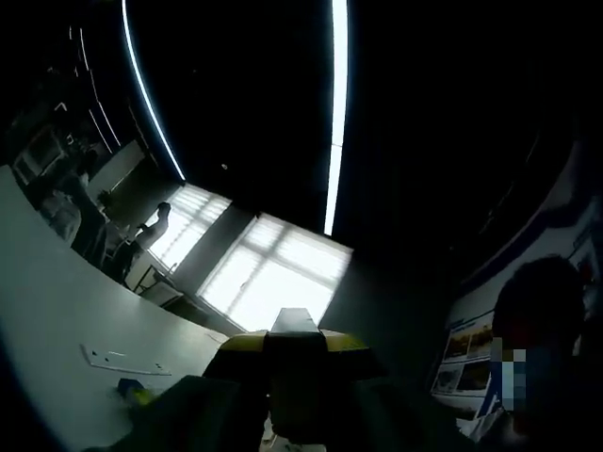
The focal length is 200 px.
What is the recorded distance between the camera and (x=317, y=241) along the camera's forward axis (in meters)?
3.178

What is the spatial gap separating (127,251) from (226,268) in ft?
5.483

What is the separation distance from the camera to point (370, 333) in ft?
7.295

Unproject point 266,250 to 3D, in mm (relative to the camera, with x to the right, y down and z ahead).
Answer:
(-507, 146, 3155)

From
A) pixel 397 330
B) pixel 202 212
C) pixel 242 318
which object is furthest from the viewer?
pixel 202 212

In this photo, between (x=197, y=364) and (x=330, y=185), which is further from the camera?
(x=330, y=185)

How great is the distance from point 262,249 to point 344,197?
150.4 cm

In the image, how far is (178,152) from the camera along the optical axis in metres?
3.730

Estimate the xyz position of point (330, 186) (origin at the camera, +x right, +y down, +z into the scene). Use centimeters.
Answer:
(34.0, -57.1, 205.3)

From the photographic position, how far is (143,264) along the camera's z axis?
3.002m

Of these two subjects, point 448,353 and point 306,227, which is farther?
point 306,227

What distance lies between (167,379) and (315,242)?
291.3cm

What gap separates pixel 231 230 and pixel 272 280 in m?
1.211

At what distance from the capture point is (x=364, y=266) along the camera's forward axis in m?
2.806

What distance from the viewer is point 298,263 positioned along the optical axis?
9.779ft

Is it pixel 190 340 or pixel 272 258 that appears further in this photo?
pixel 272 258

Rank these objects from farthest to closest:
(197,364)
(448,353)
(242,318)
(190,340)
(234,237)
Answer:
1. (234,237)
2. (242,318)
3. (448,353)
4. (190,340)
5. (197,364)

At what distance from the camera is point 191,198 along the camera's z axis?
4.040 metres

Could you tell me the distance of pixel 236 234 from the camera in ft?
10.835

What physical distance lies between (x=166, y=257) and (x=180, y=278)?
2.137ft

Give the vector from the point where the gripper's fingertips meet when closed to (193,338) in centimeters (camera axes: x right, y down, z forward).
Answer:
(-60.0, 51.3, 81.8)

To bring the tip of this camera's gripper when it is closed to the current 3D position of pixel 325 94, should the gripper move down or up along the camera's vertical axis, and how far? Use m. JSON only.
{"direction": "up", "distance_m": 1.558}

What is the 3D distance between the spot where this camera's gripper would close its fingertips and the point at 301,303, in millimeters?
2628

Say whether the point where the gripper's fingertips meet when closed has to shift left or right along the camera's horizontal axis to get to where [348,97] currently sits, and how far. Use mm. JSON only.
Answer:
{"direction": "right", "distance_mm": 385}

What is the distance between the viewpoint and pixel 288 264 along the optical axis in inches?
117.50

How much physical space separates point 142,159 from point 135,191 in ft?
4.674

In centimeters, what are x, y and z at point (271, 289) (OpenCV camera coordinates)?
(-37.4, 69.2, 277.4)
